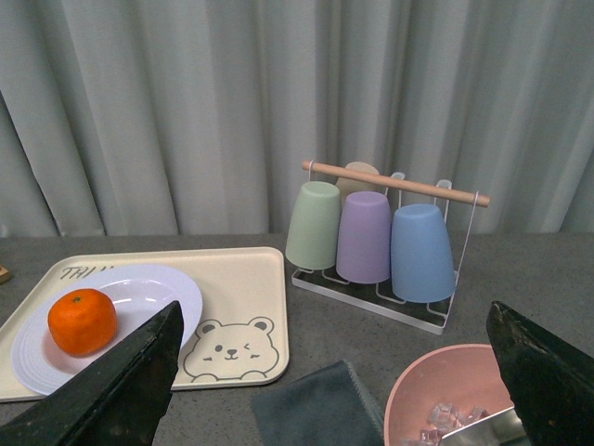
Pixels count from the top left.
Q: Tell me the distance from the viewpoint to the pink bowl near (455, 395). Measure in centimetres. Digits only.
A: 35.8
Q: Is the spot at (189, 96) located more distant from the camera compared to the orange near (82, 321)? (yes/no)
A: yes
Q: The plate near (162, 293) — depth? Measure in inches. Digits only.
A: 21.3
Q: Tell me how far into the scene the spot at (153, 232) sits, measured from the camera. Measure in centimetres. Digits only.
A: 71.4
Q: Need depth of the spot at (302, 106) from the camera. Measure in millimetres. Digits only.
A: 606
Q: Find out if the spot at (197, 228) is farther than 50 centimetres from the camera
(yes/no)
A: yes
